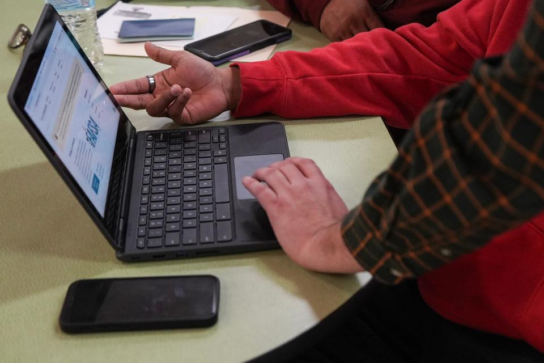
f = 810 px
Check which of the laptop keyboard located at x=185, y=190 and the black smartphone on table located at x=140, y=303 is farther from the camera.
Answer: The laptop keyboard
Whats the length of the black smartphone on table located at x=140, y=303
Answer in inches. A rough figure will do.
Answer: 6 inches
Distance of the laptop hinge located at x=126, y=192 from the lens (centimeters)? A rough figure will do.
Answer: 89 centimeters
